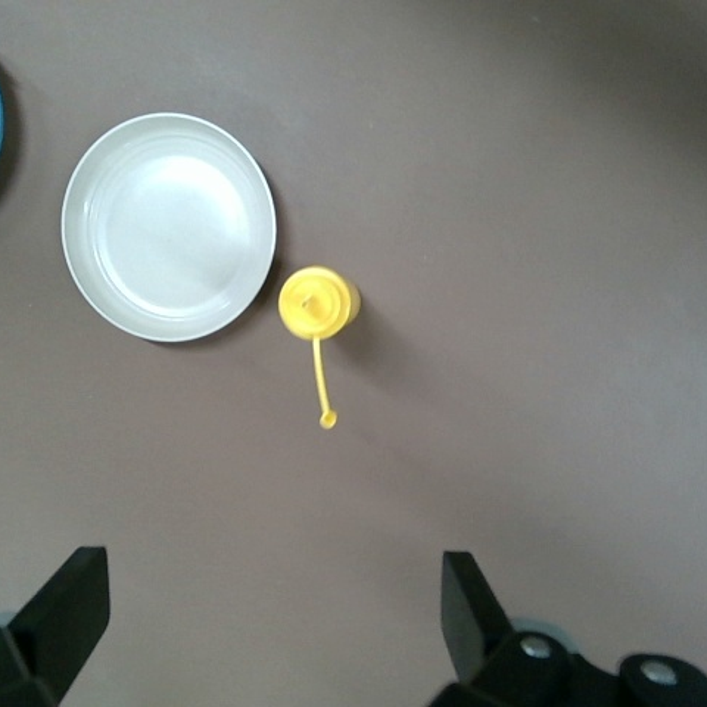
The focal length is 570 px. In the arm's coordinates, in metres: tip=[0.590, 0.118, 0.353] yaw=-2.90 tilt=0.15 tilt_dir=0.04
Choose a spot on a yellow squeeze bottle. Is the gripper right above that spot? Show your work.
Yellow squeeze bottle: pixel (318, 302)
Going straight down, the gripper lands at: (359, 386)
Gap right in the picture ≈ -0.015 m
Gap up in the picture ≈ 0.076 m
Picture right, in the arm's axes = (cos(yaw), sin(yaw)) = (cos(-2.90), sin(-2.90)) = (-0.971, -0.239)
Picture up, in the arm's axes = (-sin(yaw), cos(yaw)) = (0.239, -0.971)
Move = gap right × picture right + gap up × picture up = -0.015 × (-0.971, -0.239) + 0.076 × (0.239, -0.971) = (0.033, -0.070) m
Target = tip + move = (0.590, 0.118) + (0.033, -0.070) = (0.623, 0.048) m
Distance to move = √(0.033² + (-0.070)²) = 0.077 m
Lined up (within 0.02 m)? 0.077 ≥ 0.02, so no
